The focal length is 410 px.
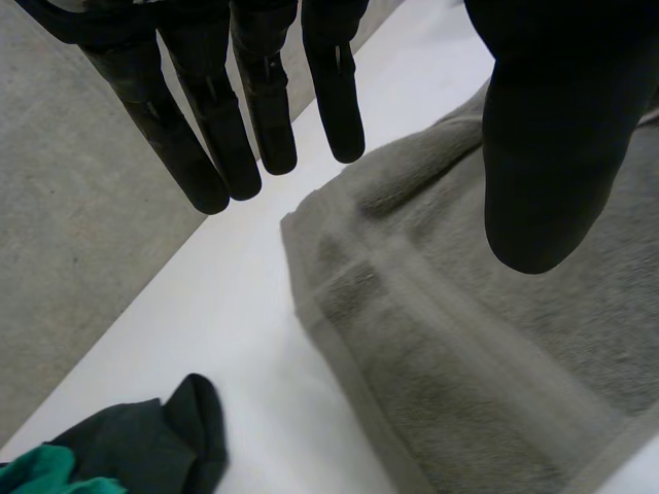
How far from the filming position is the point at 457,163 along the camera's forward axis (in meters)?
0.344

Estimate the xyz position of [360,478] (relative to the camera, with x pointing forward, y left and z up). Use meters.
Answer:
(0.222, -0.017, -0.126)

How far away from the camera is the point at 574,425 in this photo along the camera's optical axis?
18.6 cm

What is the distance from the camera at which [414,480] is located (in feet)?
0.674

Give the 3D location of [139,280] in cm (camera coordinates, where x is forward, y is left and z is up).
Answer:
(63.4, 30.1, -4.7)

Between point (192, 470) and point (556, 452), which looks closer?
point (556, 452)

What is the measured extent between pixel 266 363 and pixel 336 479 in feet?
0.377

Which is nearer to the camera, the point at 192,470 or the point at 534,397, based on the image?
the point at 534,397

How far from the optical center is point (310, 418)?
26.5 centimetres

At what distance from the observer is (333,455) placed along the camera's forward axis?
239mm

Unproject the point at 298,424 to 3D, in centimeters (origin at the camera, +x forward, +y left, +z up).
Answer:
(26.6, 2.1, -11.5)

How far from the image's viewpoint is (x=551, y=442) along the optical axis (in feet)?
0.608

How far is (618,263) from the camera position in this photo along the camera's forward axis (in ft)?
0.725

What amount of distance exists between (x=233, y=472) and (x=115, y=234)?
0.451 meters

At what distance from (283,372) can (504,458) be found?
0.165 m

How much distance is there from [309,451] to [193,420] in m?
0.113

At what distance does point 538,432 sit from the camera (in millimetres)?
190

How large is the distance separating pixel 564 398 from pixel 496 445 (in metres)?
0.040

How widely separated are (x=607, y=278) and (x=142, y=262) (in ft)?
1.993

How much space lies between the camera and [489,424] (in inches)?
7.97
